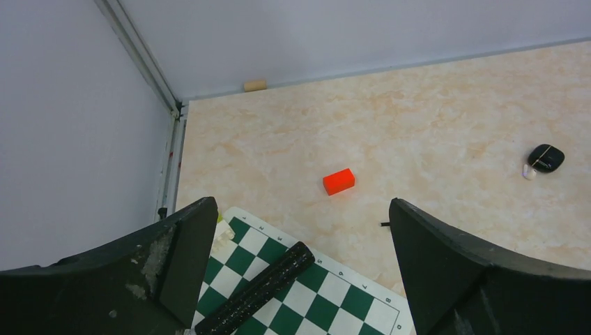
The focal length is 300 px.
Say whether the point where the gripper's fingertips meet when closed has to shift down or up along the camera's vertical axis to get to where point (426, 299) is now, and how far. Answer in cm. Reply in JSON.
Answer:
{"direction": "down", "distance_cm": 2.6}

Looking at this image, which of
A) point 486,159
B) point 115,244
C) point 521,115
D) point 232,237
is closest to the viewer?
point 115,244

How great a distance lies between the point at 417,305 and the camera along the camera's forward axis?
11.0 centimetres

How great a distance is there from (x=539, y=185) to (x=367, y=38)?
43.4 cm

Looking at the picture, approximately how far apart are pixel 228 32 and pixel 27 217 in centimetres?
46.0

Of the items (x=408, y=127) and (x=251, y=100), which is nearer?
(x=408, y=127)

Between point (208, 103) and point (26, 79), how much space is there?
361mm

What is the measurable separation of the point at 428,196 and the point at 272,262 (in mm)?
283

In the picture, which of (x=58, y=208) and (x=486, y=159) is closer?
(x=58, y=208)

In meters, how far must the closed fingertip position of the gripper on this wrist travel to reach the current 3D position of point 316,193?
0.385

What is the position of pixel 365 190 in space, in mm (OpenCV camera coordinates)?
(114, 41, 527)

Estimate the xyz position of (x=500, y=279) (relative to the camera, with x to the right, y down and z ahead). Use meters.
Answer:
(0.043, 0.024, 0.064)

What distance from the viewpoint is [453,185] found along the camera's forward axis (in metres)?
0.515

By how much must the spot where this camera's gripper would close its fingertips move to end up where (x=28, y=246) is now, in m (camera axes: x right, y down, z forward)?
(-0.291, 0.066, 0.170)

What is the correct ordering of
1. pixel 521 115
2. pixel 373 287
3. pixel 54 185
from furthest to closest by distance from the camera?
pixel 521 115 > pixel 373 287 > pixel 54 185

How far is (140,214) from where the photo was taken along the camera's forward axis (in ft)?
1.786

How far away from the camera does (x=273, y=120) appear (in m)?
0.641

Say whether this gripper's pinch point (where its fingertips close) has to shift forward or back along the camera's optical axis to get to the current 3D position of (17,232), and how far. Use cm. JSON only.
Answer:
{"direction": "forward", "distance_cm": 16.1}

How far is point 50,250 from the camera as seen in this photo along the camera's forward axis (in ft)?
1.131

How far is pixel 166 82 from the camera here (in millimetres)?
681

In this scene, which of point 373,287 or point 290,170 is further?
point 290,170

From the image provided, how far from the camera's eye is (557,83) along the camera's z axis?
62.5 cm

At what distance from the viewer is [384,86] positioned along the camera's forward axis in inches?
26.32

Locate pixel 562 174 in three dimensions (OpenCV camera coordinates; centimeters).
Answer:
(44.8, 1.1, 50.8)

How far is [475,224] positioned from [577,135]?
28.5 centimetres

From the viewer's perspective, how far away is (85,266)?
0.066 metres

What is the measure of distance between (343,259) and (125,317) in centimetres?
41.7
